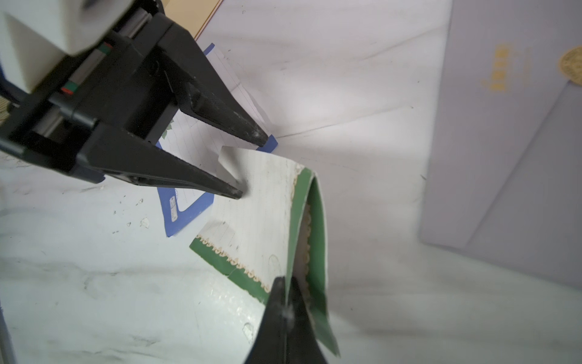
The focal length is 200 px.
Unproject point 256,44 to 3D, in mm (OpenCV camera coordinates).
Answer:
(-29, -129, 216)

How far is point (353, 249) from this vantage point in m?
0.128

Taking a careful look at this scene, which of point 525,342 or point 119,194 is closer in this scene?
point 525,342

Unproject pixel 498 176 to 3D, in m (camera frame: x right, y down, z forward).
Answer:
(0.120, 0.001, 0.113)

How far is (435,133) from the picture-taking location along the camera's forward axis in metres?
0.131

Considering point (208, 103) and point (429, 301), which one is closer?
point (429, 301)

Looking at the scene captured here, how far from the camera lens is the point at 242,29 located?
0.756 feet

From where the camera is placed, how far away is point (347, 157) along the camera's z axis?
0.146 m

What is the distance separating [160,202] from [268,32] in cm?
19.6

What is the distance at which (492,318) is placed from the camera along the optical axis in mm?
99

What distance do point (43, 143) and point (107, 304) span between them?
0.543 ft

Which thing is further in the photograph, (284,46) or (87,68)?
(284,46)

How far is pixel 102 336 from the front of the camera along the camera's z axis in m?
0.176

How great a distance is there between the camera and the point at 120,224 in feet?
0.687

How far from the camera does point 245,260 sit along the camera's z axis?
0.146 meters

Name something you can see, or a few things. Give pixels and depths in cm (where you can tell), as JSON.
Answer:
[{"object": "letter paper", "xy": [258, 220]}, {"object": "table", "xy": [94, 299], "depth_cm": 19.2}]

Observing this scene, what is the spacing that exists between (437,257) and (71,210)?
1.216 ft

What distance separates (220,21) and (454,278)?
318mm
